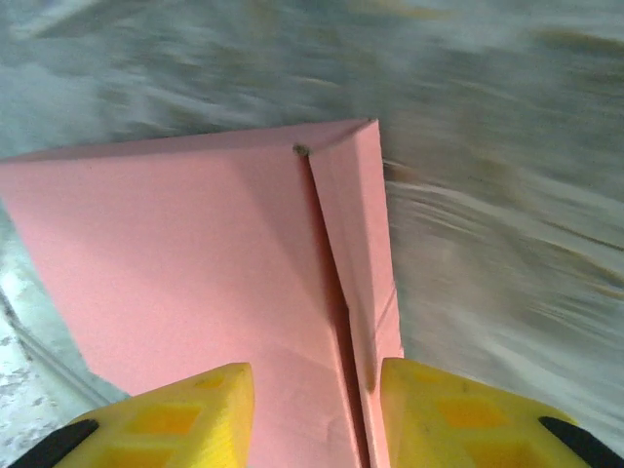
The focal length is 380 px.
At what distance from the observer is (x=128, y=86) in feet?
0.470

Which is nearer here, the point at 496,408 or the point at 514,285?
the point at 496,408

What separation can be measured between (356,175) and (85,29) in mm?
131

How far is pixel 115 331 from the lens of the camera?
0.175 m

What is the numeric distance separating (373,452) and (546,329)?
0.057 meters

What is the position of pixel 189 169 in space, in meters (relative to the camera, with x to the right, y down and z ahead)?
(-0.031, -0.016, 0.095)

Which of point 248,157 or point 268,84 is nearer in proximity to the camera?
point 248,157

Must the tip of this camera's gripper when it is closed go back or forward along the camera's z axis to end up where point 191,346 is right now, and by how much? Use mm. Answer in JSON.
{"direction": "forward", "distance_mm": 42}

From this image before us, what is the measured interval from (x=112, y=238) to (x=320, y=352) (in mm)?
87

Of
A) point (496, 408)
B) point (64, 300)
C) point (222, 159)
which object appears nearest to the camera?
point (496, 408)

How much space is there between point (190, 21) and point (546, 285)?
4.79 inches

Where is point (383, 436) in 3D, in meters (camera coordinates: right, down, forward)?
(0.020, 0.057, 0.108)

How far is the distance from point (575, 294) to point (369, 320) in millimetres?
47

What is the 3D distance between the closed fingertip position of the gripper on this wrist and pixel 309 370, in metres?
0.010

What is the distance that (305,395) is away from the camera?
109mm

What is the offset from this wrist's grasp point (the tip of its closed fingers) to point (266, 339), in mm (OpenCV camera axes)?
(-14, -6, 14)

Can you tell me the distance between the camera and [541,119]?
7.5cm

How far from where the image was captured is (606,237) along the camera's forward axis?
0.077m

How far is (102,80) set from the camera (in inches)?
5.94

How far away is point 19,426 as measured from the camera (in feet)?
1.697

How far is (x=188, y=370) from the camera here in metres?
0.146

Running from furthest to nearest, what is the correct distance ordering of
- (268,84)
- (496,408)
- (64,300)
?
(64,300)
(268,84)
(496,408)

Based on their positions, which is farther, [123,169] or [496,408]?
[123,169]

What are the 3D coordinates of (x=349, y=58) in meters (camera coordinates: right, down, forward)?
(0.009, -0.042, 0.092)

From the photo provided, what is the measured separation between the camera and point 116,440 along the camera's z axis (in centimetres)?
5.9

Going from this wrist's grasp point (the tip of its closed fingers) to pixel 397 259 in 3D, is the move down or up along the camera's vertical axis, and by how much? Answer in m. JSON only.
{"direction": "up", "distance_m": 0.028}

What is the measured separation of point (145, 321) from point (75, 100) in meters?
0.104
